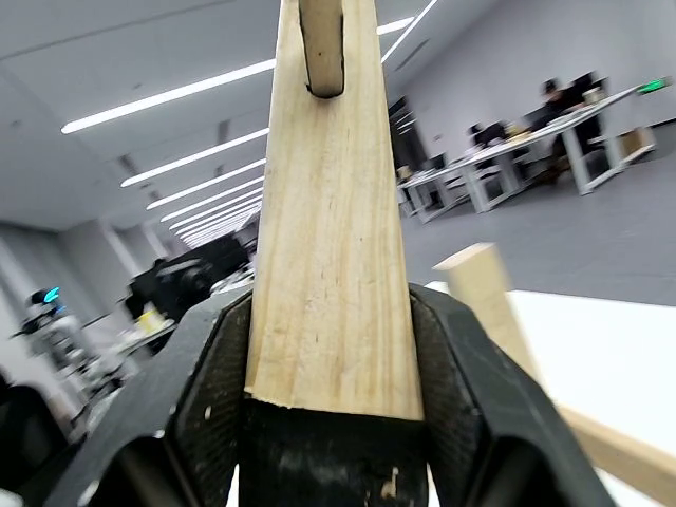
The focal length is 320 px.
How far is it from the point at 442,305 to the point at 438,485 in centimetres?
3.7

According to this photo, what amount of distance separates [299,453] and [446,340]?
4.0 centimetres

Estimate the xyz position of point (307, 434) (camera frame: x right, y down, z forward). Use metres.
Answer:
(-0.006, 0.036, 0.072)

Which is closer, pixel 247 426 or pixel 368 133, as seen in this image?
pixel 247 426

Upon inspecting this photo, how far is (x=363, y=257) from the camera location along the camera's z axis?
0.088 metres

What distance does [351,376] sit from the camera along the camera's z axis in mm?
75

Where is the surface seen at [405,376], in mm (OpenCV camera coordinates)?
(17, 24, 75)

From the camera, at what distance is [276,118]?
4.34 inches

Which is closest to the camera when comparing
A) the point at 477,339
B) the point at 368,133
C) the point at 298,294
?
the point at 477,339

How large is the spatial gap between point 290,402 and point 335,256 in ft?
0.128

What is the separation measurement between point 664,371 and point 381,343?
0.423 m

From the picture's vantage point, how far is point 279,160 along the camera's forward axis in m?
0.104

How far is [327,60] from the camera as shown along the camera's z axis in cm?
10.2

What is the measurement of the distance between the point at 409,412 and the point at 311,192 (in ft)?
0.218

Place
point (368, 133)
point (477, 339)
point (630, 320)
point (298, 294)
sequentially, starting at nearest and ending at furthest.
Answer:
point (477, 339), point (298, 294), point (368, 133), point (630, 320)

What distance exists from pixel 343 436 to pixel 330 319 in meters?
0.027

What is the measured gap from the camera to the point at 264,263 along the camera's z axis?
0.090m

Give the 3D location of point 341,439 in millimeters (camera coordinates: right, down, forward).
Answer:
(2, 37, 71)

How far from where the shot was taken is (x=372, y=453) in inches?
2.76

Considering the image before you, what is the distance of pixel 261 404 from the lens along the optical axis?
0.075 meters

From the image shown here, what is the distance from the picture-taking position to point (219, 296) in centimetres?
8.3

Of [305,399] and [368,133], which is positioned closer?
[305,399]

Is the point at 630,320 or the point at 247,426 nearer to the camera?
the point at 247,426
